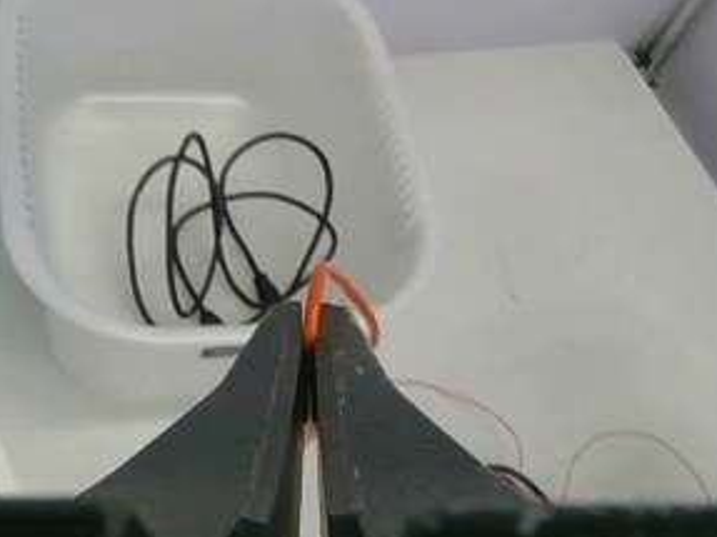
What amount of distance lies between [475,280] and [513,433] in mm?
141

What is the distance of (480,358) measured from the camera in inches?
32.01

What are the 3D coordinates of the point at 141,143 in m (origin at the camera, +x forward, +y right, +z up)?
(0.826, -0.186, 0.107)

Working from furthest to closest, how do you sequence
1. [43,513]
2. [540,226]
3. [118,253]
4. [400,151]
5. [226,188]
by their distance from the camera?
[540,226] → [226,188] → [118,253] → [400,151] → [43,513]

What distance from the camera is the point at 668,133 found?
1046 millimetres

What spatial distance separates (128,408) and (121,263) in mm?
121

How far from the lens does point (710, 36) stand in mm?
1079

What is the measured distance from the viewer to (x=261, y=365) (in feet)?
0.376

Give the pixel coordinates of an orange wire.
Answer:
(316, 300)

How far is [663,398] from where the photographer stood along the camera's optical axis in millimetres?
845

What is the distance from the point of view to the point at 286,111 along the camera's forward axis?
0.848 metres

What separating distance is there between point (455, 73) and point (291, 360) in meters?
0.911

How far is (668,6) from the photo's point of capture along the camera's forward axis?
3.584 ft

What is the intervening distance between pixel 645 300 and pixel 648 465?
166 mm

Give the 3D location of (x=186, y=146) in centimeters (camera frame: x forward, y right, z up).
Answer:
(77.0, -13.7, 9.8)

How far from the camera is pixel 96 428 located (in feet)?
2.246

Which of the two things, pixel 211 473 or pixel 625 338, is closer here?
pixel 211 473

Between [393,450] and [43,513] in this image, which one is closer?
[43,513]
